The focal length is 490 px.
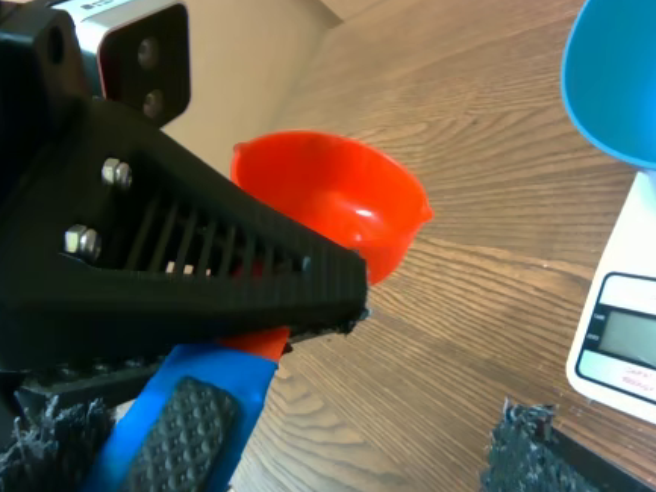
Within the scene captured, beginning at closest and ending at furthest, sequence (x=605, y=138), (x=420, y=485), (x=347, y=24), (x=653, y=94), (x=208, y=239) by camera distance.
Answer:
(x=208, y=239) < (x=605, y=138) < (x=653, y=94) < (x=420, y=485) < (x=347, y=24)

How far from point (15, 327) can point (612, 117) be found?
24.5 centimetres

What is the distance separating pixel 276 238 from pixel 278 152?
6.2cm

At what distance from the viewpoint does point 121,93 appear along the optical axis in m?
0.150

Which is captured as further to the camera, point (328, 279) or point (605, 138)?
point (605, 138)

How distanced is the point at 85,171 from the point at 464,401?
27.6 centimetres

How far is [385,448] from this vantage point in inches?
13.54

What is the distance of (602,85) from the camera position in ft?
0.767

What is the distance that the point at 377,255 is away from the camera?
15.9 centimetres

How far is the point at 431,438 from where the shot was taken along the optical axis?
0.319 meters

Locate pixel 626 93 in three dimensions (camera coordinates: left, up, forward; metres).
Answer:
(-0.142, 0.073, 0.239)

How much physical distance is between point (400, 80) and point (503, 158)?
25.0 centimetres

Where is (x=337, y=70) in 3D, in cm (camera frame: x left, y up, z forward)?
(-1.4, 28.3, 79.5)

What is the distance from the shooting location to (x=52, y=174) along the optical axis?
0.097 m

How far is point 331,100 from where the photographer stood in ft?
2.477

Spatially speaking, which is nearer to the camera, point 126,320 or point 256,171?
point 126,320

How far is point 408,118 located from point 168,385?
0.488m

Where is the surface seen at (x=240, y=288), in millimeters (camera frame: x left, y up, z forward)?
(18, -9, 102)

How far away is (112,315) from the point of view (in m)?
0.087

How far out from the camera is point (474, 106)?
0.453 meters

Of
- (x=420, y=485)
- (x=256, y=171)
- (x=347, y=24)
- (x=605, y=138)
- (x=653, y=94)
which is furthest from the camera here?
(x=347, y=24)

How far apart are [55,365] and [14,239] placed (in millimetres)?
25
